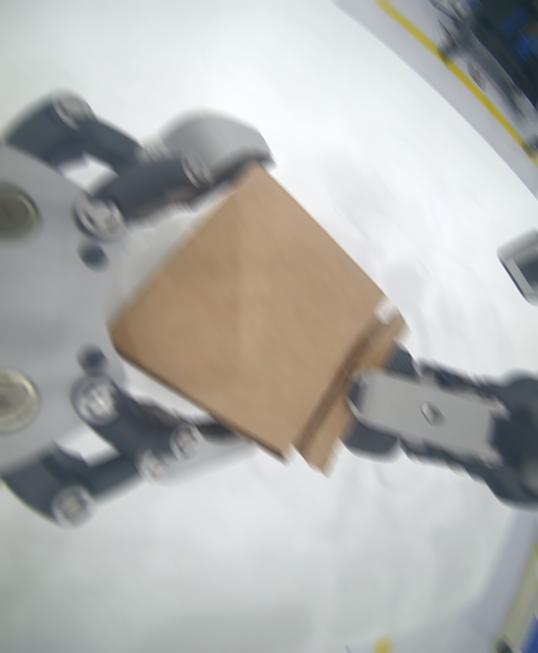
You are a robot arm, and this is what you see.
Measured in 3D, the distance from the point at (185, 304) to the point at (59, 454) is 0.056 m.
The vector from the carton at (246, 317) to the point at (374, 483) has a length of 0.225 m.
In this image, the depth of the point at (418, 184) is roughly 0.230 m.
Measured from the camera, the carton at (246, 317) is 0.092 m away.
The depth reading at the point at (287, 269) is 0.097 m.
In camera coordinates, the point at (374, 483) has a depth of 0.215 m.
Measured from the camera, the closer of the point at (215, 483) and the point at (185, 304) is the point at (185, 304).
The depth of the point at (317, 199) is 0.190 m.
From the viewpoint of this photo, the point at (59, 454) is 0.065 m away.
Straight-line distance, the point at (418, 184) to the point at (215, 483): 0.311 m.
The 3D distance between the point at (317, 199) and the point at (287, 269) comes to 0.123 m.
